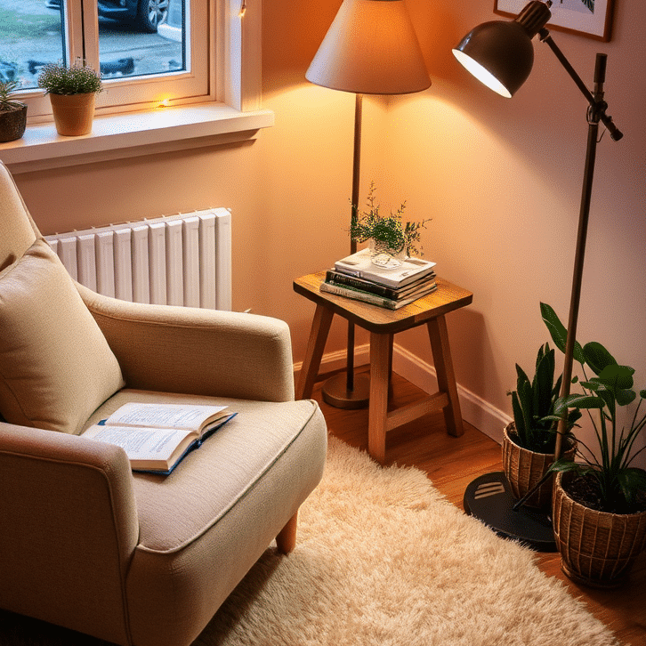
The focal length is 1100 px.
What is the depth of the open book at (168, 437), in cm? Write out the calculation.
Edge pixels: (83, 435), (235, 413)
Real span ≈ 35.2 cm
Span in the image = √((235 − 83)² + (435 − 413)²) = 154 px
Distance from the camera = focal length × real span / span in the image = 1100 × 35.2 / 154 = 251.4 cm
